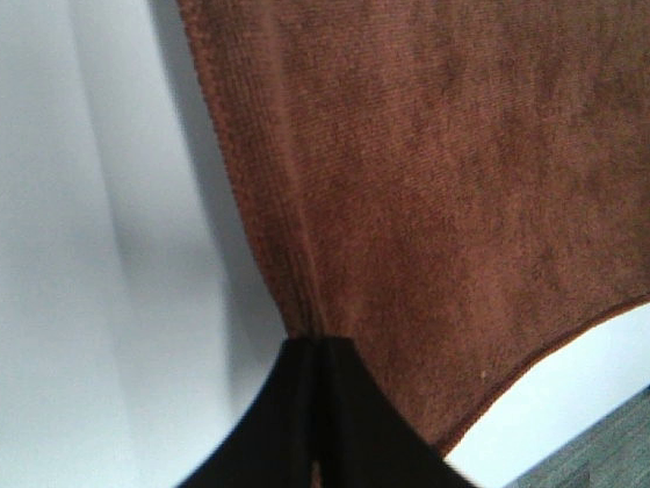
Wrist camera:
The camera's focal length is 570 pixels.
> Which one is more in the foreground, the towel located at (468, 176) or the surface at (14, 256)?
The surface at (14, 256) is nearer.
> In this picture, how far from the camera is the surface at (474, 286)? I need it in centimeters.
Approximately 20.2 centimeters.
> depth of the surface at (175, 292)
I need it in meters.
The depth is 0.144 meters.
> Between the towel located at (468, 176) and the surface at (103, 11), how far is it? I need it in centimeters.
~12.1 centimeters
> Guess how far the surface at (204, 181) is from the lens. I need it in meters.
0.144 meters or so.
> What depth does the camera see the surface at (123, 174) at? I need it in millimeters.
Estimated at 133 millimeters.
